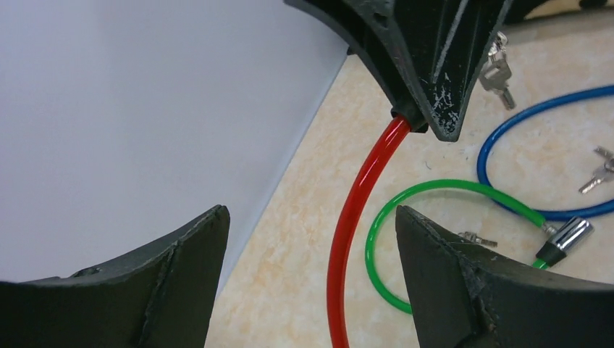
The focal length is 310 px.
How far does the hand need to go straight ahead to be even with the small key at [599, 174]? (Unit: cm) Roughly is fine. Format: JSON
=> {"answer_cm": 14}
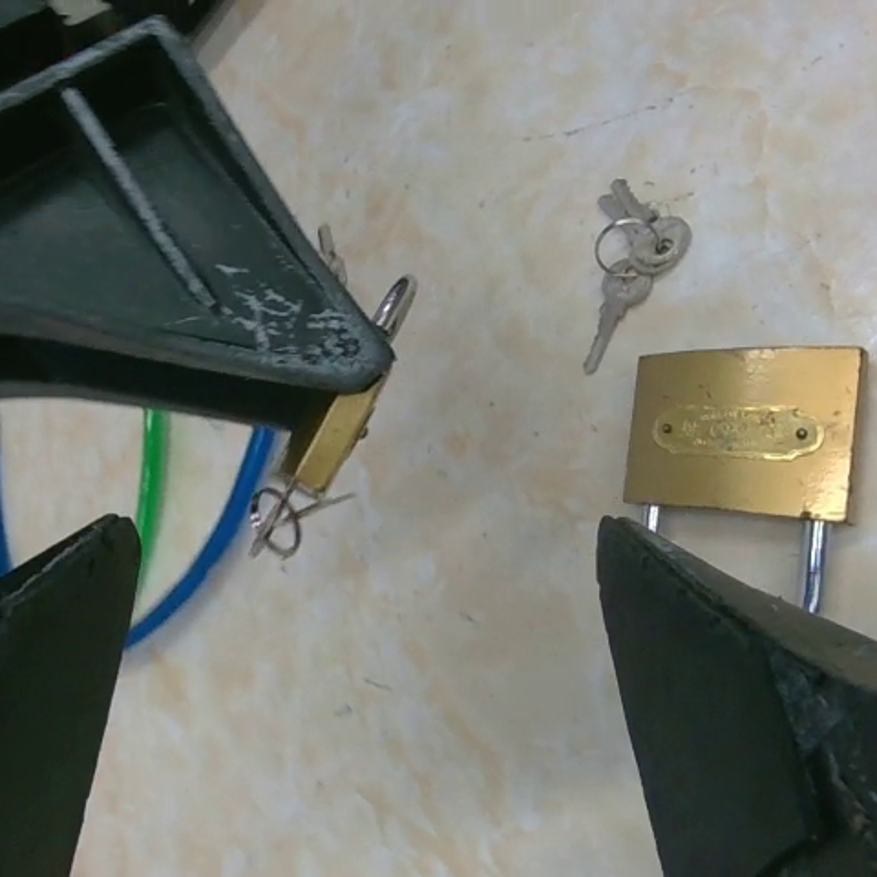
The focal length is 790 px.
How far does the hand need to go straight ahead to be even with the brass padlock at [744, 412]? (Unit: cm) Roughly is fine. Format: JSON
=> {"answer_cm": 8}
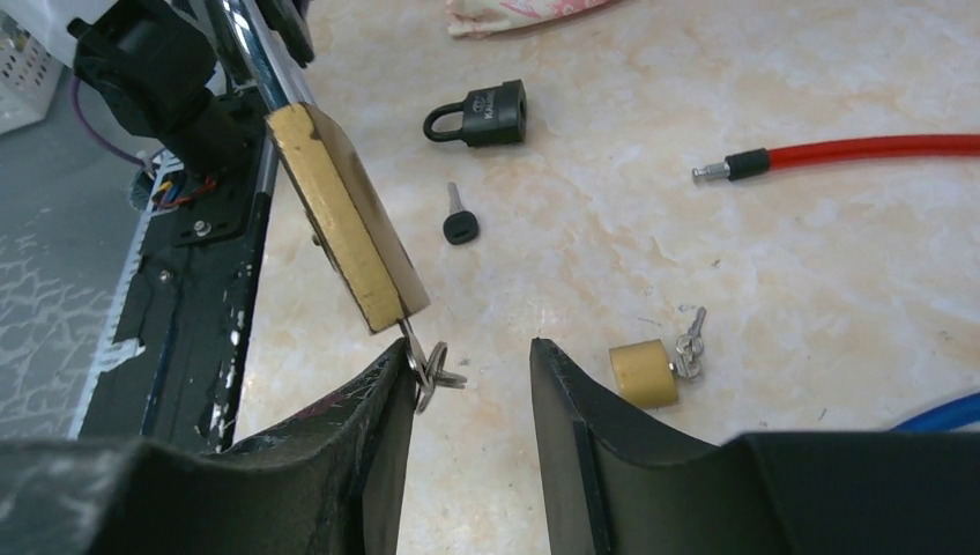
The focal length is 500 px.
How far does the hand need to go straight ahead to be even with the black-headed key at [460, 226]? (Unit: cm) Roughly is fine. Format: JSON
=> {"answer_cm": 19}
